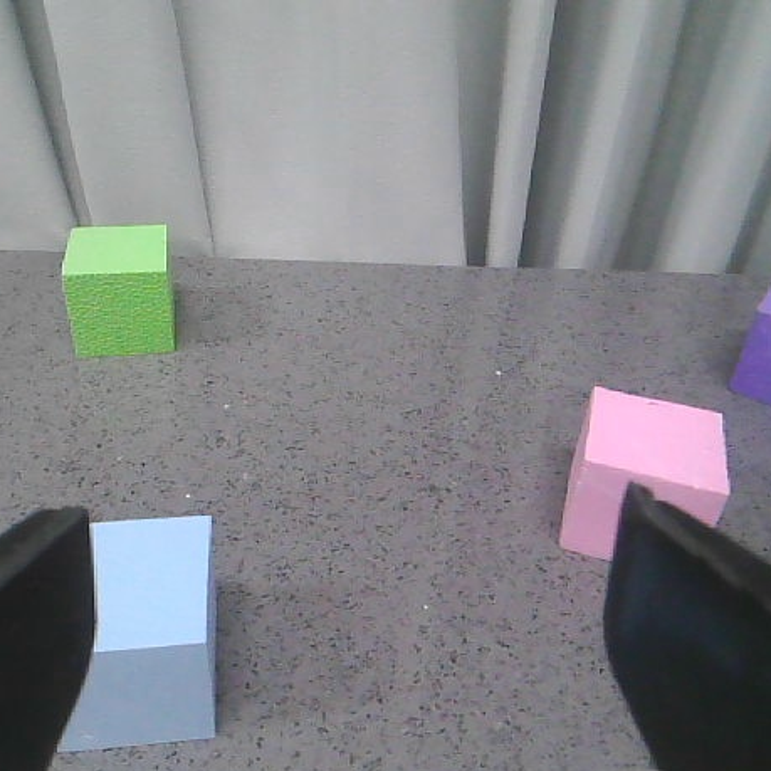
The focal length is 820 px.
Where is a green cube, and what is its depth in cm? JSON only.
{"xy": [116, 267], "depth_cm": 49.5}
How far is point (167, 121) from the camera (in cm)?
56.5
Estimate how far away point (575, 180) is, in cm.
62.9
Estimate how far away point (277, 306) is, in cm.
58.3
